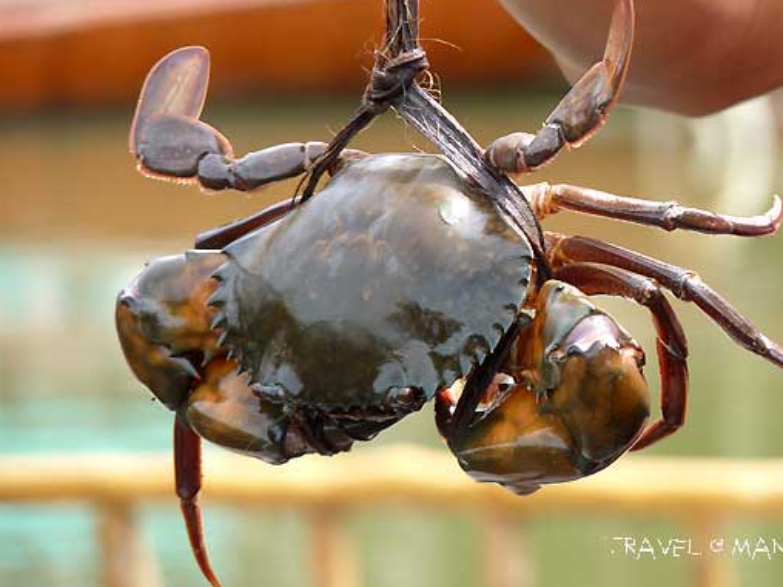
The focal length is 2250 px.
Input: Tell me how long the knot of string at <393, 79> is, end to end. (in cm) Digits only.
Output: 3.1
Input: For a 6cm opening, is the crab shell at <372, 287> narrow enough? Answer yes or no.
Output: no
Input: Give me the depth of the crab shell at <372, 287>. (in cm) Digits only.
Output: 85.5
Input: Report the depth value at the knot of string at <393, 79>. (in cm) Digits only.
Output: 85.9
